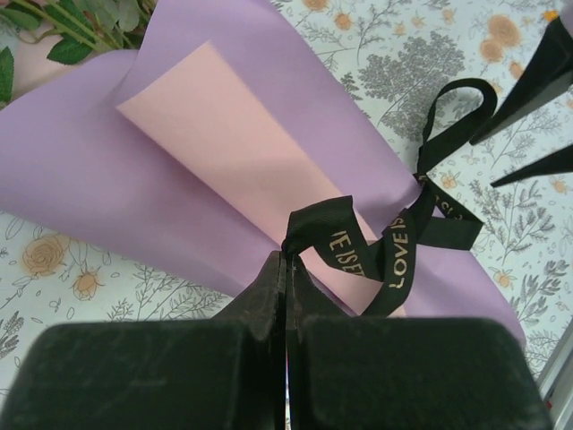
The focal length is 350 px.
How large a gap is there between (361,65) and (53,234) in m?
0.328

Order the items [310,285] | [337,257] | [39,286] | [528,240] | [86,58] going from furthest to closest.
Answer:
[528,240] → [86,58] → [39,286] → [337,257] → [310,285]

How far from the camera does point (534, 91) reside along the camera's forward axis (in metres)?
0.219

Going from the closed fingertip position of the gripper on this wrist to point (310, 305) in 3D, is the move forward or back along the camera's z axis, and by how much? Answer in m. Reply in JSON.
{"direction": "back", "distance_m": 0.059}

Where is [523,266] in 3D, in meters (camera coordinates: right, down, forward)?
(0.242, 0.051, 0.349)

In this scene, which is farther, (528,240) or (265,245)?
(528,240)

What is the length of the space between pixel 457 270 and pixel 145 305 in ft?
0.823

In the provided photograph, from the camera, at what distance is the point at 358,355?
0.103 ft

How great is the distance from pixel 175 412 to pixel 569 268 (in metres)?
0.454

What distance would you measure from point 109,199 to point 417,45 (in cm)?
36.2

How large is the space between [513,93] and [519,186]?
17.9 cm

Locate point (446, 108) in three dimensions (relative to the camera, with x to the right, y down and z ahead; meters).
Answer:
(0.178, -0.116, 0.379)

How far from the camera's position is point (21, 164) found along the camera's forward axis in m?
0.213

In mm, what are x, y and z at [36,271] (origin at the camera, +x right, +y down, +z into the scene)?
(-184, 42, 258)

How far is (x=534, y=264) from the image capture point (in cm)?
35.3

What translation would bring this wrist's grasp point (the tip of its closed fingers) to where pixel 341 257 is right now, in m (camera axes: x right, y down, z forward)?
(0.027, 0.001, 0.019)

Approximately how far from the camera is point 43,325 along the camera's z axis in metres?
0.251

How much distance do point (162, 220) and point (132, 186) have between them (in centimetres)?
3.0

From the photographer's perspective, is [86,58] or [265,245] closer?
[265,245]

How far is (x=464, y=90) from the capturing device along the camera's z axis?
39.1cm

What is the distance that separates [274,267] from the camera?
5.05 inches

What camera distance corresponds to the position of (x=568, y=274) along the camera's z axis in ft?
1.176

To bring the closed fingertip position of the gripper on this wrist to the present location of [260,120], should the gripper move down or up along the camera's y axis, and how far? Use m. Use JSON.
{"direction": "up", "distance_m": 0.077}

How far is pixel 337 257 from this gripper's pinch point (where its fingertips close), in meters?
0.030

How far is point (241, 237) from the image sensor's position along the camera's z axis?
0.857 feet

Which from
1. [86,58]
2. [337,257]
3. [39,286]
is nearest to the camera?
[337,257]

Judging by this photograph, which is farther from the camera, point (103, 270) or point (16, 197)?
point (103, 270)
